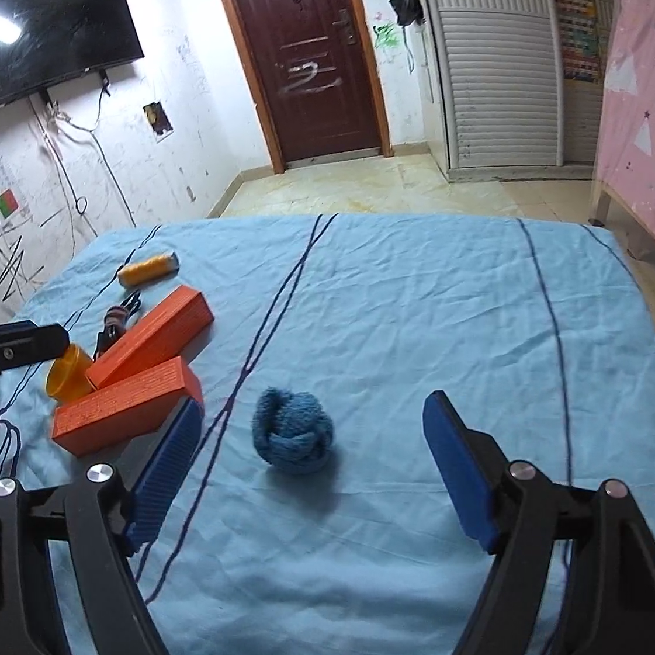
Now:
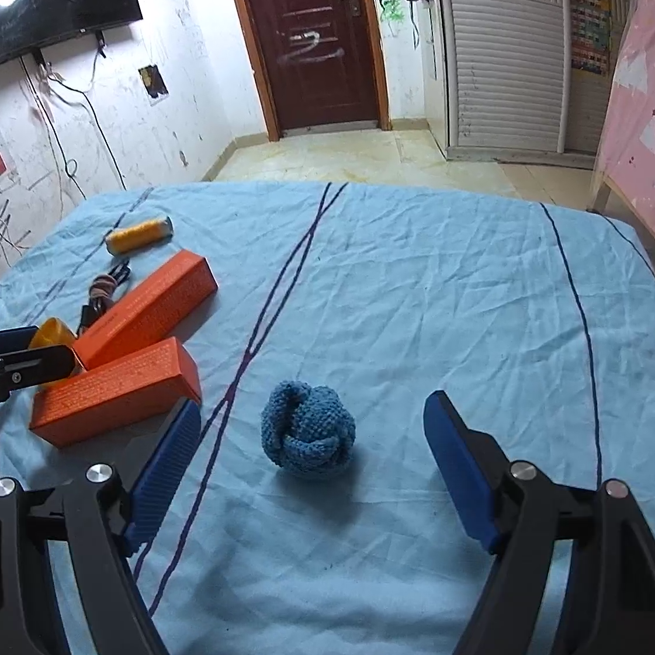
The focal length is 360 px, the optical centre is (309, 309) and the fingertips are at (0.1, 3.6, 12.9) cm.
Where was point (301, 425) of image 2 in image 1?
[283, 424]
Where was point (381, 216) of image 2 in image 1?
[366, 243]
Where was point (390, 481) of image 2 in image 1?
[365, 475]
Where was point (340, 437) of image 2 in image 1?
[317, 433]
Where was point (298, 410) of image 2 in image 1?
[280, 411]
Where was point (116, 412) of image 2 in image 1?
[129, 423]
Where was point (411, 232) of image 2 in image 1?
[392, 256]
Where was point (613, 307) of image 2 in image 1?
[586, 309]
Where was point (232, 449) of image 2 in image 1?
[229, 450]
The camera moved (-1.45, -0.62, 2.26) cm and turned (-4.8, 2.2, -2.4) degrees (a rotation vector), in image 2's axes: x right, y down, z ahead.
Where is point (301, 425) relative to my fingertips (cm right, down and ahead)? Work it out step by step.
In image 1: (283, 424)
Lens distortion: small
Without the rotation = (283, 424) rotated by (4.8, -2.2, 2.4) degrees = (266, 390)
Disparity in x = 266 - 301 = -35 px
Pixels from centre = 266 - 309 = -43 px
Depth = (focal length * move right - pixels from centre * move ahead) / disparity = (360 * (-1.45) - (-43) * 2.26) / (-35) = (-522 - (-97.18)) / (-35) = -424.82 / (-35) = 12.1 cm
Right of the camera ≈ -0.3 cm
Down from the camera ≈ 4.1 cm
Offset = (right, down, depth) - fingertips = (-0.3, 4.1, 12.1) - (0.1, 3.6, 12.9) = (-0.4, 0.5, -0.8) cm
Would the fingertips close on that exact spot? yes
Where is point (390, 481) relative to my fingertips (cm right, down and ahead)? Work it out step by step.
In image 1: (365, 475)
Lens distortion: noticeable, but triangulation still works here
Without the rotation = (365, 475) rotated by (4.8, -2.2, 2.4) degrees = (343, 441)
Disparity in x = 343 - 390 = -47 px
Pixels from centre = 343 - 309 = 34 px
Depth = (focal length * move right - pixels from centre * move ahead) / disparity = (360 * (-1.45) - 34 * 2.26) / (-47) = (-522 - 76.84) / (-47) = -598.84 / (-47) = 12.7 cm
Right of the camera ≈ 3.2 cm
Down from the camera ≈ 6.8 cm
Offset = (right, down, depth) - fingertips = (3.2, 6.8, 12.7) - (0.1, 3.6, 12.9) = (3.1, 3.2, -0.2) cm
Would the fingertips close on that exact spot? no
